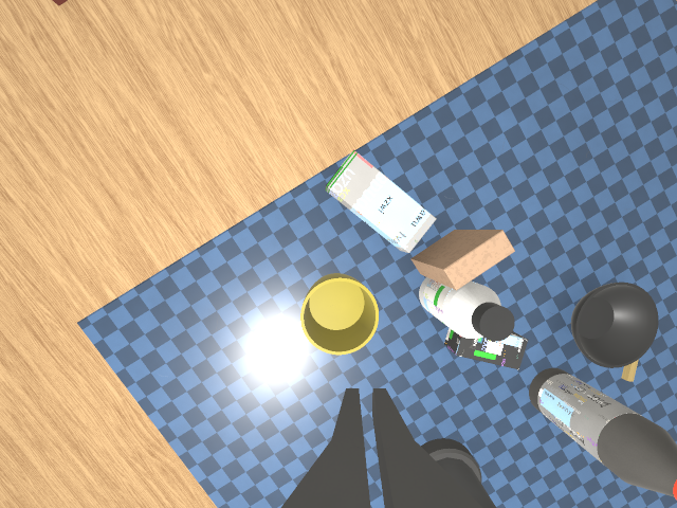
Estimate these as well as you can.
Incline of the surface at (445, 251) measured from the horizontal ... 90°
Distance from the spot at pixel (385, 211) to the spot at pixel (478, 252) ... 9.8cm
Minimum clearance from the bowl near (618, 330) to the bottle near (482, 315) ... 12.4cm
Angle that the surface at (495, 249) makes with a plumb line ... 90°
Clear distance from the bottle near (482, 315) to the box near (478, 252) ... 0.7cm
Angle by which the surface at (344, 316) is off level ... 0°
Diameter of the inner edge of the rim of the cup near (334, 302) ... 7.1cm
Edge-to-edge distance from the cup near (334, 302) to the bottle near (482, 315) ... 6.1cm
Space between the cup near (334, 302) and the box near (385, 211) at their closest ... 5.6cm
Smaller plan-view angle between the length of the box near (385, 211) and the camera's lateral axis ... 38°
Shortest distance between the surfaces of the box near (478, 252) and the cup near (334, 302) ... 6.3cm
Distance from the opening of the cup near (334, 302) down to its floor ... 5.2cm
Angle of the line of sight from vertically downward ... 6°
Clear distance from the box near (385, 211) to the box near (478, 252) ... 1.6cm
